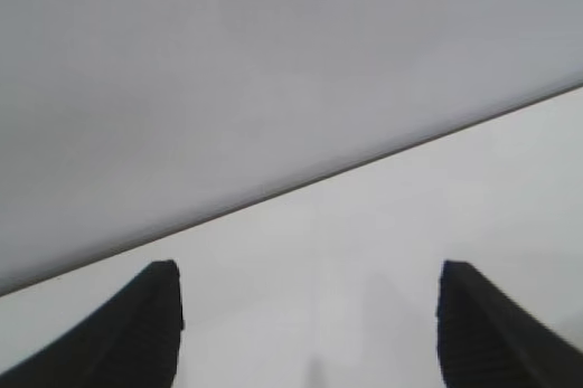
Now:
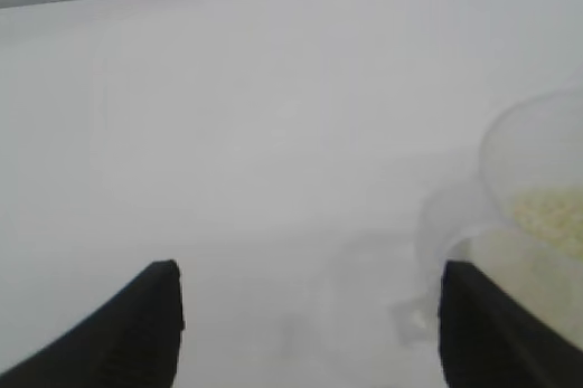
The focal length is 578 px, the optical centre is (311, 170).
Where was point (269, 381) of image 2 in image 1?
out of view
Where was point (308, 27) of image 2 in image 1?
out of view
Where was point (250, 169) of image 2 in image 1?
out of view
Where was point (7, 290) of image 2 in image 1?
out of view
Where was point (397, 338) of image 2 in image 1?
out of view
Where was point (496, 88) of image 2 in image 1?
out of view
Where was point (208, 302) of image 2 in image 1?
out of view
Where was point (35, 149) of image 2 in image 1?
out of view
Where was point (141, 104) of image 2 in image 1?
out of view
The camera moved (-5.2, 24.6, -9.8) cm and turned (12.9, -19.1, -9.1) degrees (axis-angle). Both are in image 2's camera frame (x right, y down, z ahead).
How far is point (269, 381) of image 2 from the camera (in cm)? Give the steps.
Same point in image 1: out of view, so can't triangulate
Depth ≈ 19.5 cm
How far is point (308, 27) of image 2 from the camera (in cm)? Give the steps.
Same point in image 1: out of view, so can't triangulate
Depth ≈ 36.2 cm
